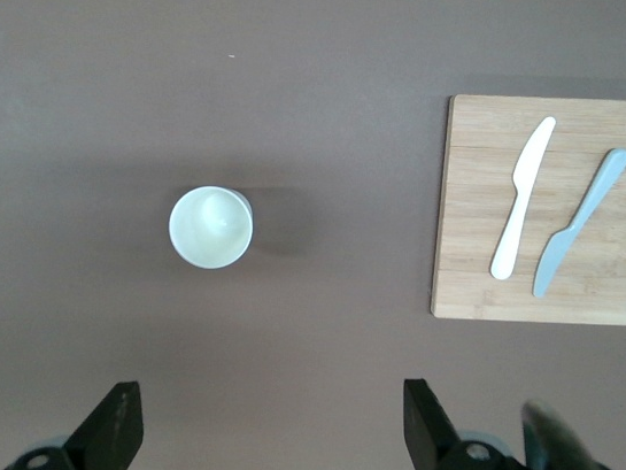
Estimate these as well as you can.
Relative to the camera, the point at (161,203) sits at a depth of 482 mm.
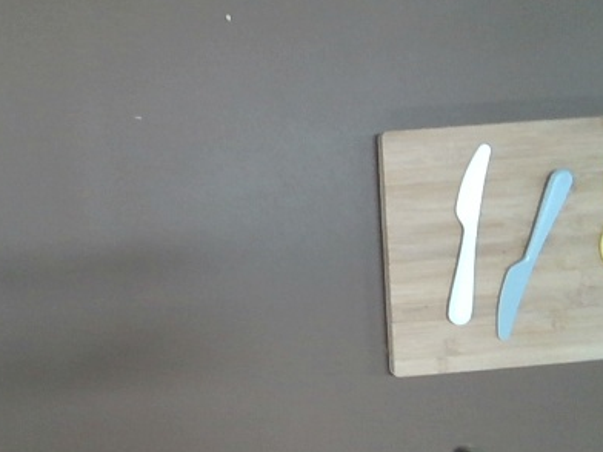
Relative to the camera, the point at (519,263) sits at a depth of 601 mm.
